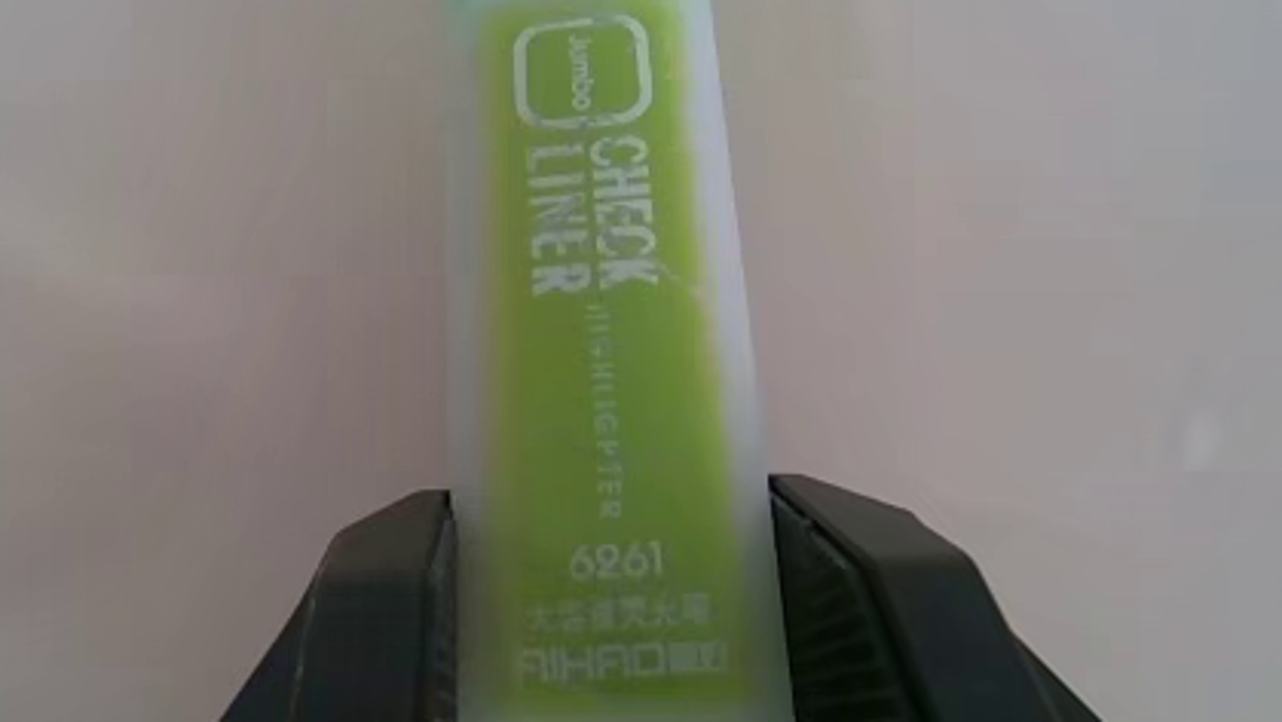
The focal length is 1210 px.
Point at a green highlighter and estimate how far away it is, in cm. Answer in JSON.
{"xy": [601, 301], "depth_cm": 9.1}
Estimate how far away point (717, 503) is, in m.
0.086
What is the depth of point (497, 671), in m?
0.085
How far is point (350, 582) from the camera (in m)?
0.075
